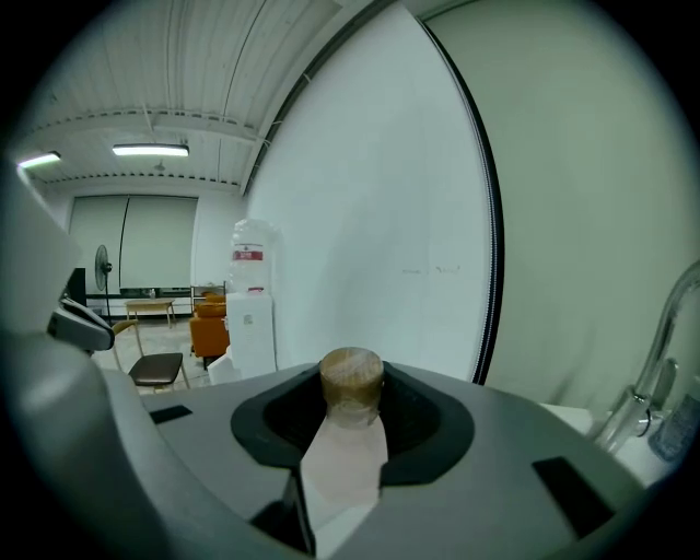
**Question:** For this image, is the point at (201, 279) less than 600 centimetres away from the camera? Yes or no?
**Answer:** yes

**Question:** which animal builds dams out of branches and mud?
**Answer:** Beavers do.

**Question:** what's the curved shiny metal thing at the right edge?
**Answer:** It looks like a faucet.

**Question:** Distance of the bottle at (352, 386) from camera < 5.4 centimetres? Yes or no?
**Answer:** no

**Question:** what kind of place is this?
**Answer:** It's an indoor room, like an office or workspace, with white walls and a ribbed ceiling.

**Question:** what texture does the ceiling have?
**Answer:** It has long parallel ridges, like corrugated panels.

